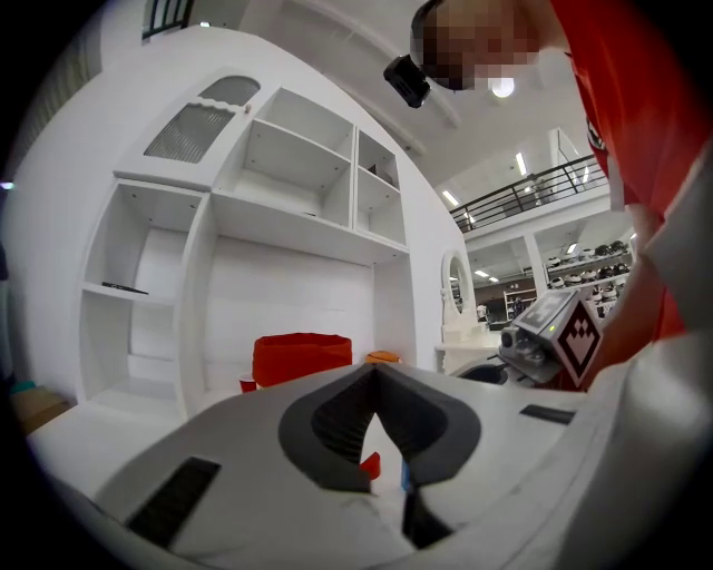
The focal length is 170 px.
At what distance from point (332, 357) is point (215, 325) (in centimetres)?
43.8

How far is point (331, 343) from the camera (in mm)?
340

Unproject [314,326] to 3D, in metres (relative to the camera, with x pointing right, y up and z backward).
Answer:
(-0.177, -0.159, -0.615)

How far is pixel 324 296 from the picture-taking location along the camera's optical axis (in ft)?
2.16

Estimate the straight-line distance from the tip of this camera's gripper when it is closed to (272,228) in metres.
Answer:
0.48

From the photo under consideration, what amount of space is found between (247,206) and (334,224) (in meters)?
0.23

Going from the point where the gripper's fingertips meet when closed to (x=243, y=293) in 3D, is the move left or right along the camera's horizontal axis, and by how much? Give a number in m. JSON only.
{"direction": "left", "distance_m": 0.389}

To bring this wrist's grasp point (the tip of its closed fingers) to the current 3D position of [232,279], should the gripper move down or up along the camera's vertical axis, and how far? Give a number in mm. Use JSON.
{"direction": "up", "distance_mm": 69}

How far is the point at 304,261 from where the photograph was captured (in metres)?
0.63

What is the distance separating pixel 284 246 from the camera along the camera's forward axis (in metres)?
0.57

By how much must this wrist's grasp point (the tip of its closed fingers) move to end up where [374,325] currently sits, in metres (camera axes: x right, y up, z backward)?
(0.055, -0.136, -0.654)

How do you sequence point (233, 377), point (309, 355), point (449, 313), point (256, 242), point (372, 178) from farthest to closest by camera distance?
1. point (449, 313)
2. point (372, 178)
3. point (256, 242)
4. point (233, 377)
5. point (309, 355)

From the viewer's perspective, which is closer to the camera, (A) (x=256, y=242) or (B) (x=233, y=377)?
(B) (x=233, y=377)

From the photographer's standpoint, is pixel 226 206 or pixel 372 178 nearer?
pixel 226 206

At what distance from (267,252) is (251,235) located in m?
0.09

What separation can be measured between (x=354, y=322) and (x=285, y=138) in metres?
0.75

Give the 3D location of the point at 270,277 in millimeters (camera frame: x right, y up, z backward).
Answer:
(-316, 25, -540)

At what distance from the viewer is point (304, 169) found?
1.845ft

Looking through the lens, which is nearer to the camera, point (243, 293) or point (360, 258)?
point (243, 293)

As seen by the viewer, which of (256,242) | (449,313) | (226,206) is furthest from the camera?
(449,313)

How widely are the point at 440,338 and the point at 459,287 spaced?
69.1 centimetres

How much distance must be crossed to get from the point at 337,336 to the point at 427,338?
2.978 ft

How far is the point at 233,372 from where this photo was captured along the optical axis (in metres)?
0.42

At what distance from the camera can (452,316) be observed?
1248 mm

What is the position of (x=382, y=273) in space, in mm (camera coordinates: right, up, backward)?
(98, 54, -764)

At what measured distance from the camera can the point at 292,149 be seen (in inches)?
18.37

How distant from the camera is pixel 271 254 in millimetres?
551
